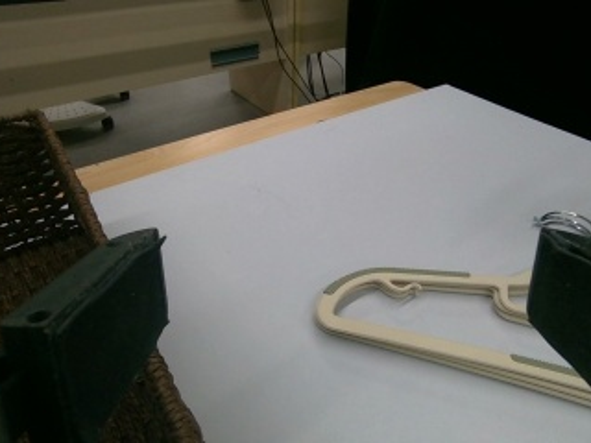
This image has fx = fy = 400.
Seen from the camera, the surface at <181, 96> lies at a depth of 214 cm.
Looking through the camera, the surface at <519, 412> is about 25 cm away.
Between the surface at <340, 143> and the surface at <292, 122>, the nearer to the camera turns out to be the surface at <340, 143>.
The distance between the camera and the surface at <307, 133> comes out to 54 cm.
Relative to the camera, the surface at <333, 294> sits at a depth of 32 cm.
